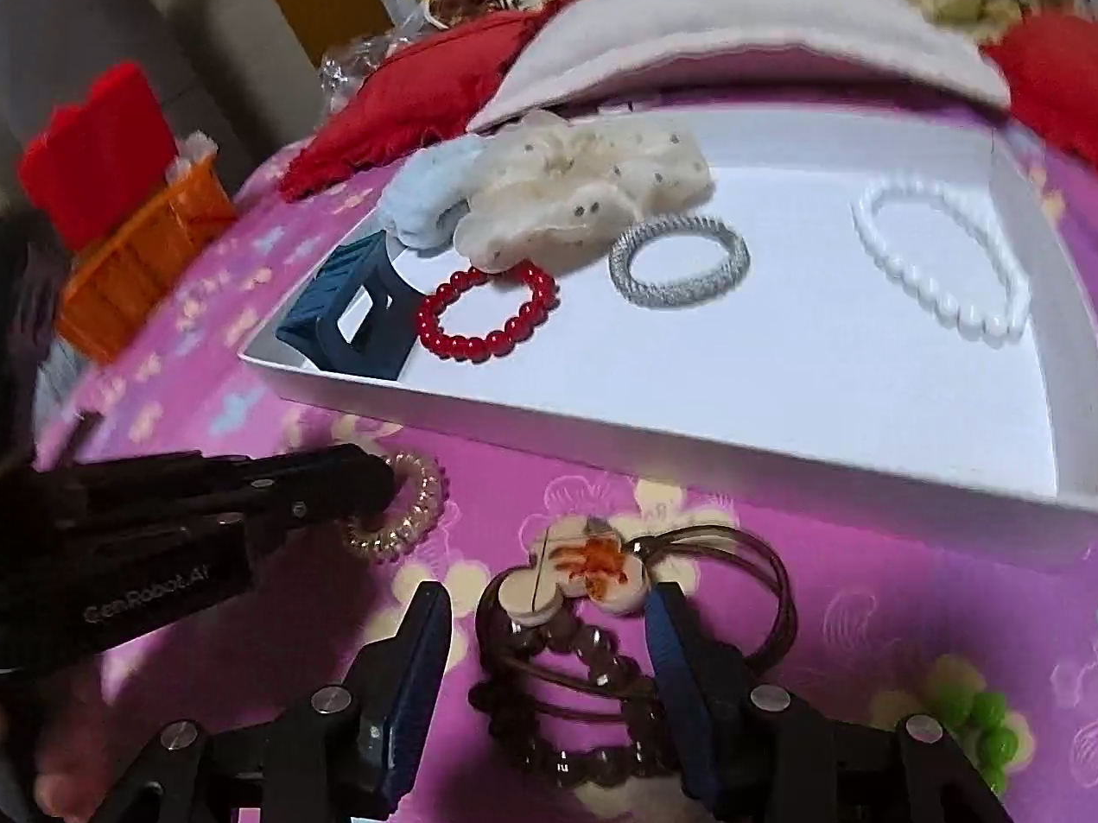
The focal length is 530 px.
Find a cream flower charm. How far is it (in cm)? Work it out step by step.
Position in the image: (580, 557)
Endpoints: (507, 576), (640, 561)
Size in the image = √((640 − 507)² + (576 − 561)²) = 134 px
True size ≈ 3.4 cm
Distance from the camera = focal length × true size / size in the image = 530 × 3.4 / 134 = 13.4 cm
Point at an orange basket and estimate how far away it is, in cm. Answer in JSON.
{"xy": [124, 276], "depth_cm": 44.8}
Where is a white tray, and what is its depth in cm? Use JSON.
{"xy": [810, 389], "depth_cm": 14.5}
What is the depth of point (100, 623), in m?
0.077
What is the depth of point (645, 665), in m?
0.119
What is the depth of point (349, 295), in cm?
19.7
